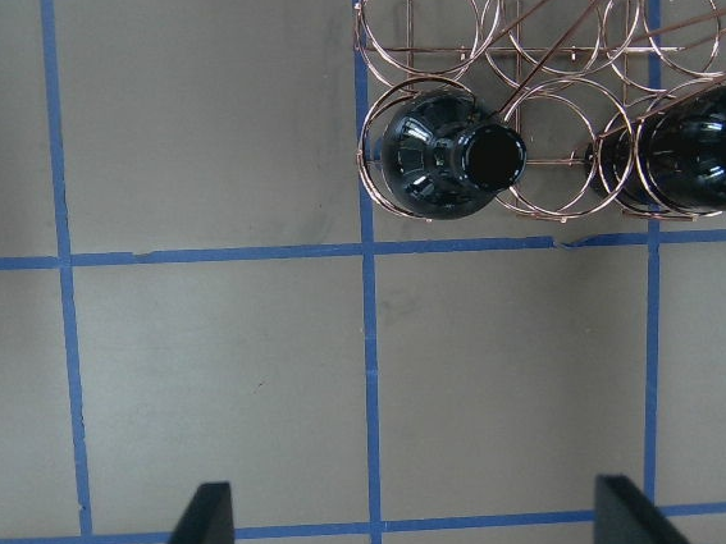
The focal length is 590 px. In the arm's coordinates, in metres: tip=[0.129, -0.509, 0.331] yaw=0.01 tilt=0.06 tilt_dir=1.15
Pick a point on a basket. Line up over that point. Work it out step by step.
Basket: pixel (556, 41)
Spot straight below the gripper: (371, 327)
Gap right in the picture ≈ 0.150 m
Gap up in the picture ≈ 0.229 m
Picture right, in the arm's axes = (cos(yaw), sin(yaw)) = (cos(0.01), sin(0.01)) = (1.000, 0.010)
Picture up, in the arm's axes = (-sin(yaw), cos(yaw)) = (-0.010, 1.000)
Move = gap right × picture right + gap up × picture up = 0.150 × (1.000, 0.010) + 0.229 × (-0.010, 1.000) = (0.148, 0.231) m
New position = tip + move = (0.129, -0.509) + (0.148, 0.231) = (0.277, -0.278) m
Length of the move = √(0.148² + 0.231²) = 0.274 m
Lined up to begin with (within 0.02 m)? 0.274 ≥ 0.02, so no
